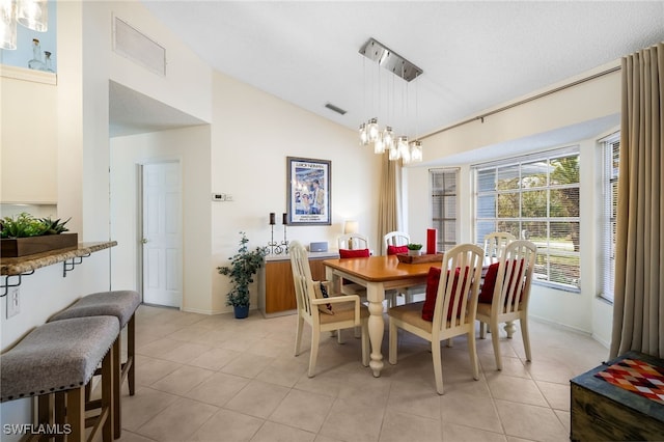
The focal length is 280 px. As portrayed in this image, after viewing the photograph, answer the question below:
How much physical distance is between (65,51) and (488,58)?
11.1ft

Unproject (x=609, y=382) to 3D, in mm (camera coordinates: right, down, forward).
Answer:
(1456, 846, 1473)

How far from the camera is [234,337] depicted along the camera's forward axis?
296cm

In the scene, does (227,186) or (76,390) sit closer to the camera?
(76,390)

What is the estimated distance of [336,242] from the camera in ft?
14.8

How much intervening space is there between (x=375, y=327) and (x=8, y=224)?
212cm

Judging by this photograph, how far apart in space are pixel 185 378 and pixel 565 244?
412 centimetres

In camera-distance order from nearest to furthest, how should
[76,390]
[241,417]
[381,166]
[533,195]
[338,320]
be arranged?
[76,390]
[241,417]
[338,320]
[533,195]
[381,166]

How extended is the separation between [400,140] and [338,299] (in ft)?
5.11

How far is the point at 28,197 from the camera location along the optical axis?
215cm

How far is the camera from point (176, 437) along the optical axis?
1604 mm

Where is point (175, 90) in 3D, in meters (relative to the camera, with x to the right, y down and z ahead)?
(-1.76, -1.47, 3.16)

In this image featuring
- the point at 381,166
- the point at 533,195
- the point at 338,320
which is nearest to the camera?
the point at 338,320

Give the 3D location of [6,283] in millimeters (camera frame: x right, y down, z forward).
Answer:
(-1385, 267, 1195)

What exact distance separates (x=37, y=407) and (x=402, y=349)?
2566mm

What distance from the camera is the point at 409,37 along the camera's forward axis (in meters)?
2.35

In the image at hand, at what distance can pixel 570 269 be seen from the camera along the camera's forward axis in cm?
321

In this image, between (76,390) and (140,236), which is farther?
(140,236)

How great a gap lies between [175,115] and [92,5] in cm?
117

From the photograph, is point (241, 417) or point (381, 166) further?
point (381, 166)

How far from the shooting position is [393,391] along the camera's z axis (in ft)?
6.57

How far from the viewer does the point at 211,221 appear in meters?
3.65

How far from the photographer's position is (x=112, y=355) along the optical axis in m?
1.47
